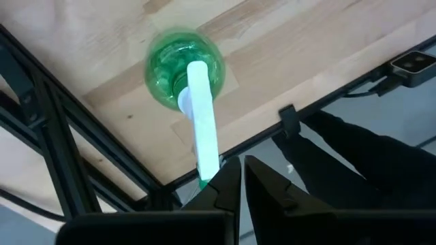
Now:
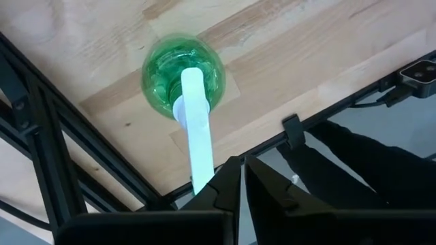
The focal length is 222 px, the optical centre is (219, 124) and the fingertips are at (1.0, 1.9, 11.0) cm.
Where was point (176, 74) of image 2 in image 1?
[178, 67]
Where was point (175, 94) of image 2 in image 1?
[179, 87]
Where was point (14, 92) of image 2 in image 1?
[20, 86]
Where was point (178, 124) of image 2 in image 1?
[182, 115]
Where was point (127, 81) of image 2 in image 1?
[128, 74]
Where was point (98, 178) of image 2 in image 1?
[101, 169]
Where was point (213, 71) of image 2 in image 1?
[214, 63]
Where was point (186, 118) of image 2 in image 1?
[192, 110]
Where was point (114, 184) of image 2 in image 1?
[117, 174]
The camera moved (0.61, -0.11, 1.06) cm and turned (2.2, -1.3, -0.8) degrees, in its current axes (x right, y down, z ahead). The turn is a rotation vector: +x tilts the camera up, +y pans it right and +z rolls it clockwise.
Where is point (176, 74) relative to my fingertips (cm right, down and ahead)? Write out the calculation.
In image 1: (178, 67)
Lens distortion: small
Corrected for the turn = (178, 67) rotated by (-2.2, 1.3, 0.8) degrees = (184, 76)
Disparity in x = 184 - 176 = 8 px, too small to triangulate
Estimated depth ≈ 19.7 cm
Right of the camera = (x - centre x) × depth / focal length = (176 - 219) × 19.7 / 222 = -3.8 cm
Down from the camera = (y - centre y) × depth / focal length = (74 - 124) × 19.7 / 222 = -4.4 cm
Offset = (right, down, depth) - fingertips = (-3.8, -4.4, 19.7) - (1.0, 1.9, 11.0) = (-4.8, -6.3, 8.7) cm
Would the fingertips close on that exact spot? no
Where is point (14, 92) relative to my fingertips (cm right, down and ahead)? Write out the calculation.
In image 1: (20, 86)
Lens distortion: small
Corrected for the turn = (20, 86) rotated by (-2.2, 1.3, 0.8) degrees = (31, 93)
Disparity in x = 31 - 14 = 17 px
Pixels from centre = 31 - 219 = -188 px
Depth = (focal length × move right - pixels from centre × move ahead) / disparity = (222 × 0.61 - (-188) × 1.06) / 17 = (135.42 - (-199.28)) / 17 = 334.7 / 17 = 19.7 cm
Right of the camera ≈ -18.5 cm
Down from the camera ≈ -2.9 cm
Offset = (right, down, depth) - fingertips = (-18.5, -2.9, 19.7) - (1.0, 1.9, 11.0) = (-19.5, -4.8, 8.7) cm
Would the fingertips close on that exact spot? no
